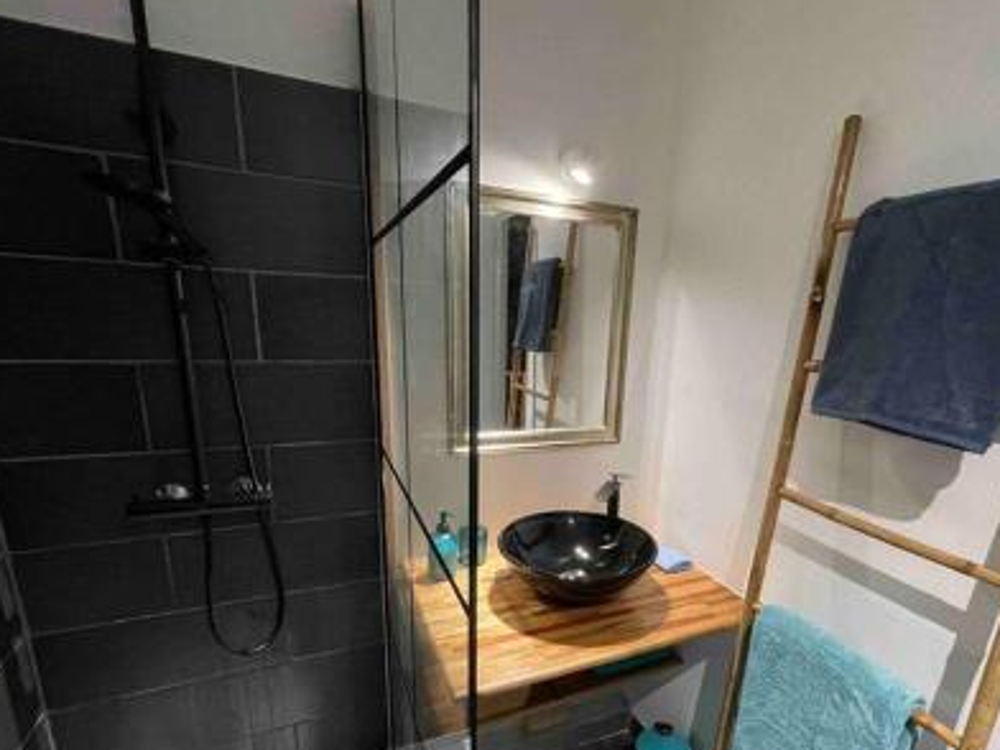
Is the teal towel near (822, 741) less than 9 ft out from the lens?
Yes.
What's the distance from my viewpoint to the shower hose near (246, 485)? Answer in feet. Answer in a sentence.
Seen from the camera, the shower hose near (246, 485) lies at a depth of 4.5 ft.
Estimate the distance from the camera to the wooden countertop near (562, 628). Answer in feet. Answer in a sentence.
The picture puts the wooden countertop near (562, 628) at a depth of 4.4 ft.
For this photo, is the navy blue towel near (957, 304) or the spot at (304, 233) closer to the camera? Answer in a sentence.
Of the navy blue towel near (957, 304) and the spot at (304, 233), the one in front from the camera's view is the navy blue towel near (957, 304).
